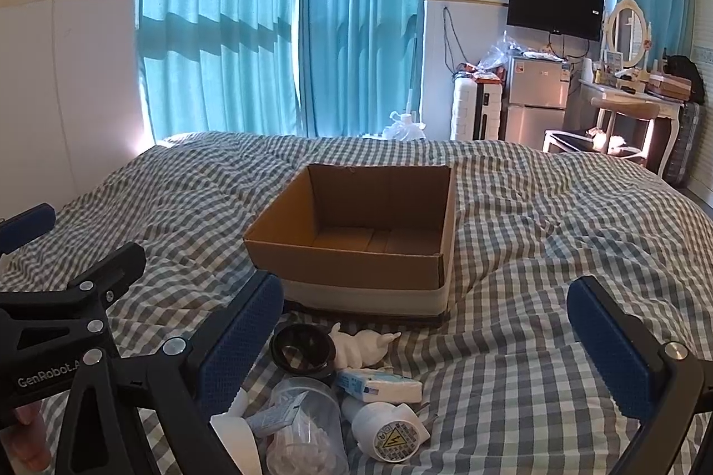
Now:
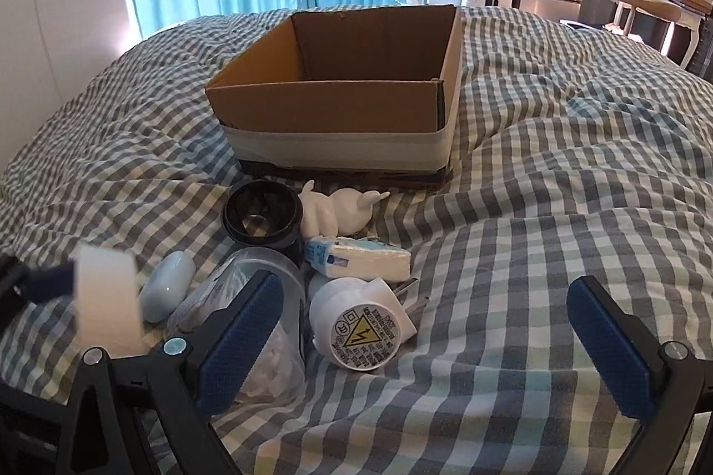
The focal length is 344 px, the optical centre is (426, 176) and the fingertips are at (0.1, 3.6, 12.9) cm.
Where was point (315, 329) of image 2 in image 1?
[359, 437]
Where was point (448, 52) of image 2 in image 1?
[446, 225]
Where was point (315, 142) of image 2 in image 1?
[338, 293]
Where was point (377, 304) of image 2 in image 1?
[404, 420]
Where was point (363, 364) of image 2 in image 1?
[395, 458]
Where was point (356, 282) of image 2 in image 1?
[387, 406]
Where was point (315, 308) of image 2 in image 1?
[358, 424]
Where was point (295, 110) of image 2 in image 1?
[324, 270]
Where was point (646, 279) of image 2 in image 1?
[587, 396]
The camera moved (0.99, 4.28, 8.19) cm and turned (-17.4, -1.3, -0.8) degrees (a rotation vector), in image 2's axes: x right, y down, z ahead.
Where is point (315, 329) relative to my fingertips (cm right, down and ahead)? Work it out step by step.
Same point in image 1: (359, 437)
Lens distortion: too large to triangulate
Depth ≈ 14.6 cm
Right of the camera ≈ -5.3 cm
Down from the camera ≈ 7.3 cm
From the fingertips = (right, down, depth) − fingertips = (-5.3, 7.3, 14.6) − (0.1, 3.6, 12.9) = (-5.4, 3.7, 1.7) cm
Is that point where the fingertips would close? no
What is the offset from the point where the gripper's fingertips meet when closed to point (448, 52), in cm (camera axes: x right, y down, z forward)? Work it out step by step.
Same point in image 1: (446, 225)
Lens distortion: too large to triangulate
Depth ≈ 26.4 cm
Right of the camera ≈ 1.8 cm
Down from the camera ≈ -10.0 cm
From the fingertips = (right, down, depth) − fingertips = (1.8, -10.0, 26.4) − (0.1, 3.6, 12.9) = (1.7, -13.6, 13.5) cm
Is that point where the fingertips would close? no
